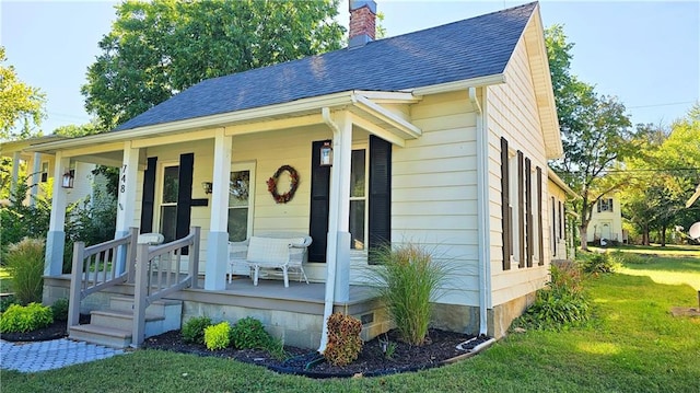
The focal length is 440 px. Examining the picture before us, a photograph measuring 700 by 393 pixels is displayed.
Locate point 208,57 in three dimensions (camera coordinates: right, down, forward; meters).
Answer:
(-4.98, -4.89, 15.43)

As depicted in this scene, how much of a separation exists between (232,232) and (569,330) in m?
5.30

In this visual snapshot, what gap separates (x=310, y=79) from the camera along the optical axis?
7.29 m

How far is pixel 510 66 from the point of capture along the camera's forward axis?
22.1 ft

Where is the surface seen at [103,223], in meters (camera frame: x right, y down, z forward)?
(-6.89, 0.76, 12.26)

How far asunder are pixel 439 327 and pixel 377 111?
8.74 feet

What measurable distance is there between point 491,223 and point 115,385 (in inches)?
165

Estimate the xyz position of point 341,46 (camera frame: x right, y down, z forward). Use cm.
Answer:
(-34, -624, 1825)

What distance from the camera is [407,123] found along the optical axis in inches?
209

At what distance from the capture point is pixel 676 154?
1035 inches

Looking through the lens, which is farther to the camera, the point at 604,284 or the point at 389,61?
the point at 604,284

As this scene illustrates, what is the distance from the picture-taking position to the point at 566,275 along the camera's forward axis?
315 inches

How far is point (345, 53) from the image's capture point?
28.5ft

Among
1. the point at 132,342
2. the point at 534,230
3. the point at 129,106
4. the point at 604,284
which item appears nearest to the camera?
the point at 132,342

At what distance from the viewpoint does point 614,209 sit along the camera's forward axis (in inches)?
1566

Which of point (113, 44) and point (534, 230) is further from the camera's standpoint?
point (113, 44)

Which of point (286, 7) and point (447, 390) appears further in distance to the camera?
point (286, 7)

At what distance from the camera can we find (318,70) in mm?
7871

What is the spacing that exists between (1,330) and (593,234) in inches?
1763

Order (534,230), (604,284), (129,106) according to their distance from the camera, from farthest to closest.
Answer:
1. (129,106)
2. (604,284)
3. (534,230)

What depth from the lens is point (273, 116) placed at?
4898 mm

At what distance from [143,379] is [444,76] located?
4526mm

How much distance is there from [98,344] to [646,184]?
28.4 metres
